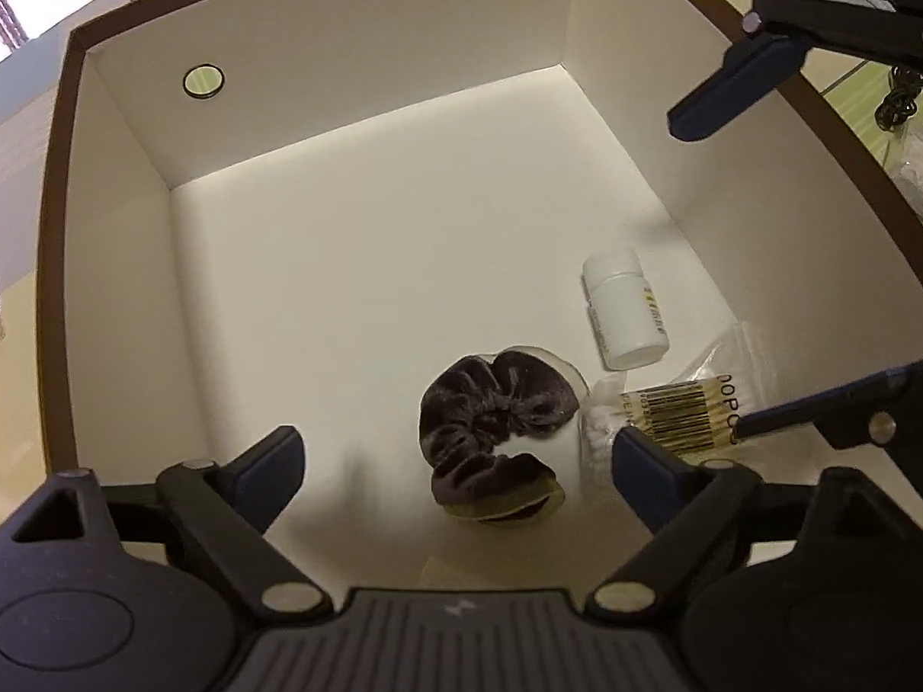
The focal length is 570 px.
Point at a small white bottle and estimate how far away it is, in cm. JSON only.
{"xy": [623, 311], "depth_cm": 22.0}
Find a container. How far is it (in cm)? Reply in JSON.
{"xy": [349, 39], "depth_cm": 24.6}
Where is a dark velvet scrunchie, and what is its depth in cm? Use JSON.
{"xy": [489, 421], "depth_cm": 19.3}
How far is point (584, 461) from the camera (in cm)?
20.6
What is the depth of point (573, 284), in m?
0.25
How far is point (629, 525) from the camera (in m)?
0.20
